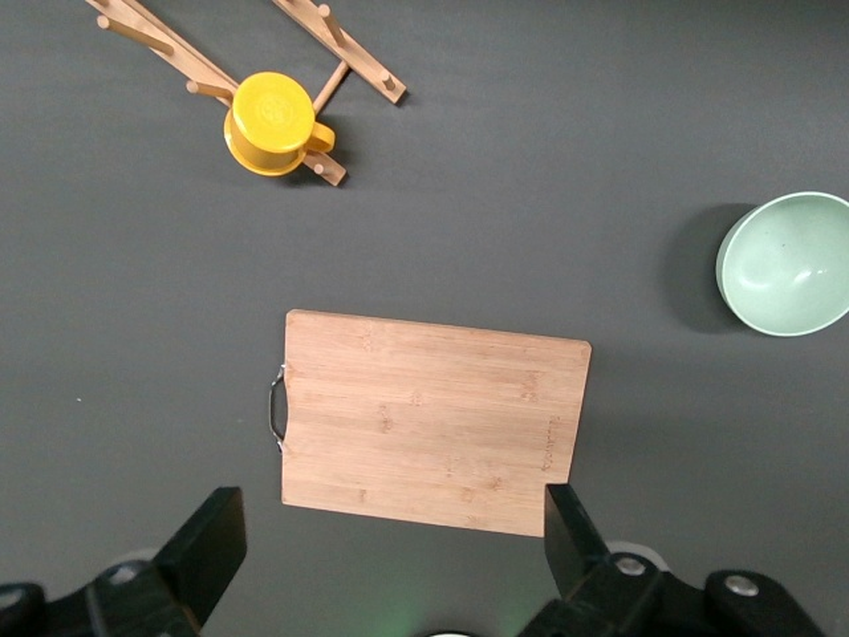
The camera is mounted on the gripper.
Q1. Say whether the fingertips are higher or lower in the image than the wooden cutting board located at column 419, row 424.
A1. Lower.

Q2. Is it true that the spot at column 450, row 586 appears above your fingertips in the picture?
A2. No.

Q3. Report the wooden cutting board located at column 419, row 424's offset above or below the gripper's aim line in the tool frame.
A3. 8.7 cm down.

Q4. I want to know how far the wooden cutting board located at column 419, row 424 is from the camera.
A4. 58.2 cm.

